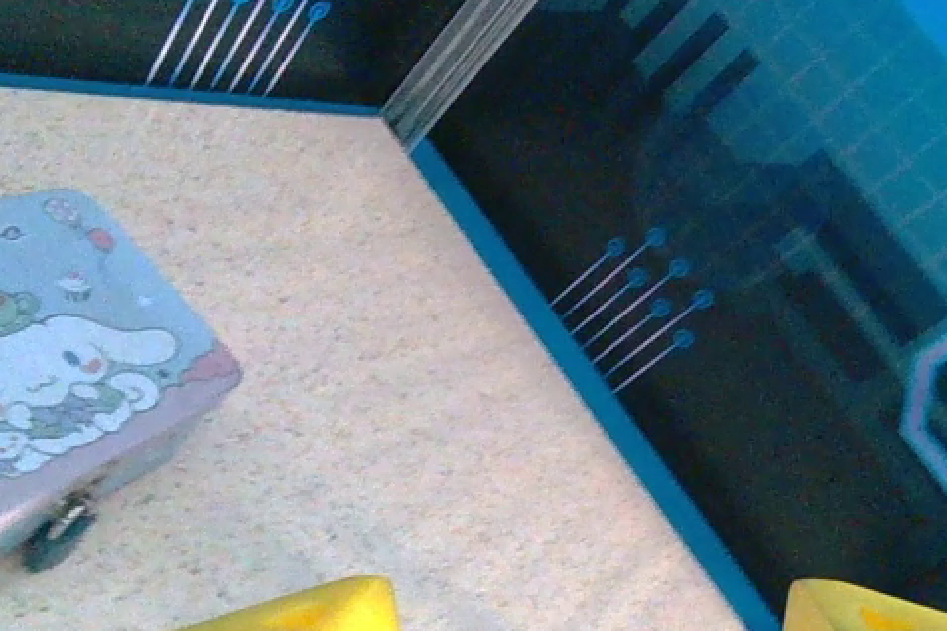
**Question:** Would a small move of the gripper to the camera's left take it farther from the padlock?
**Answer:** no

**Question:** Would a small leftward shift of the gripper, as seen by the wrist camera, take it away from or toward the padlock?
**Answer:** toward

**Question:** Is a right pan the correct fix for the tin box seen at [64, 358] being off-centre?
**Answer:** no

